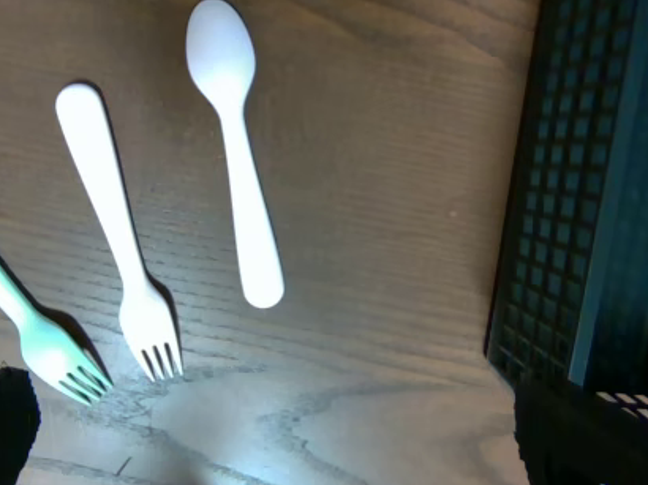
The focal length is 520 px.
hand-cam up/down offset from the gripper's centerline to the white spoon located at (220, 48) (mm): 35 up
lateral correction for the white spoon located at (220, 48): left
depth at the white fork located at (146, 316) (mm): 270
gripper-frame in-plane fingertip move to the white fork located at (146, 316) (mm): 64 left, 95 down
